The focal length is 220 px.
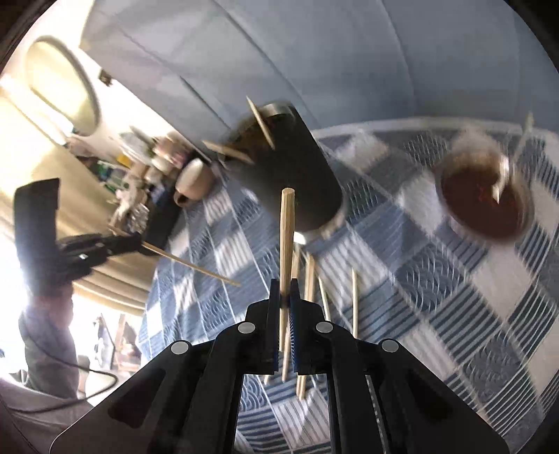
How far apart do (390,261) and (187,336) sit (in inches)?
14.72

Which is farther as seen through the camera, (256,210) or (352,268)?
(256,210)

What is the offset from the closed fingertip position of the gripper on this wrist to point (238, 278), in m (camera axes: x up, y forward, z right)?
(-0.042, 0.223, -0.070)

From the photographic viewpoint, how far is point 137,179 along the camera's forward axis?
2.239 feet

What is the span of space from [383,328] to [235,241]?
0.292m

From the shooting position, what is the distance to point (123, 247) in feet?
0.592

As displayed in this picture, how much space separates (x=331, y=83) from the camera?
28.0cm

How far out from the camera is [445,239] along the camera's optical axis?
204 mm

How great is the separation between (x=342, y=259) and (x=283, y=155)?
15.5 cm

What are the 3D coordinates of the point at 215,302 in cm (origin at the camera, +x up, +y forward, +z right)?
(-12.5, 35.6, -11.3)

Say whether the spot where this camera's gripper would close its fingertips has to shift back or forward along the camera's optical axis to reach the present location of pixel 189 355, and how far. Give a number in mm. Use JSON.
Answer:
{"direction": "back", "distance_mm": 67}

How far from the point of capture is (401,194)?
0.262 metres

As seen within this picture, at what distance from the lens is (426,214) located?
0.231m

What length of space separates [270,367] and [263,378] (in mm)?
237

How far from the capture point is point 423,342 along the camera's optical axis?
0.561ft

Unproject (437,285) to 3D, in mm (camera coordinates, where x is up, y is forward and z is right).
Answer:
(-61, 189, 180)

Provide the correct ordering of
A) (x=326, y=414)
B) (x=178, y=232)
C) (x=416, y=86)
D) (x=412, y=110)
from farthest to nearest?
(x=178, y=232) > (x=412, y=110) > (x=416, y=86) > (x=326, y=414)

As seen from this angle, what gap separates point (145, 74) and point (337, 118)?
1.465ft

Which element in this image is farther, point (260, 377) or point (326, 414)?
point (260, 377)

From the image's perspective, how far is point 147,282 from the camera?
100.0 cm

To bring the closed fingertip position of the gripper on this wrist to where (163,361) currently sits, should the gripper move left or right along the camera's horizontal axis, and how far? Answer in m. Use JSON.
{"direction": "left", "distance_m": 0.041}

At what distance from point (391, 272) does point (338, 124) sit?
0.941 feet

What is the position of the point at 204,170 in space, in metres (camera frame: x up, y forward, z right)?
(0.153, 0.497, -0.185)

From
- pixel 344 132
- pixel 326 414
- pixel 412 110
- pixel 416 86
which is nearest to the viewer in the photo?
pixel 326 414

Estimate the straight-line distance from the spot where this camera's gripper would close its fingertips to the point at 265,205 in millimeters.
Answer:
143

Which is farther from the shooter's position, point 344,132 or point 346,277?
point 344,132

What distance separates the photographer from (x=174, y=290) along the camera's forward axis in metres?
0.438
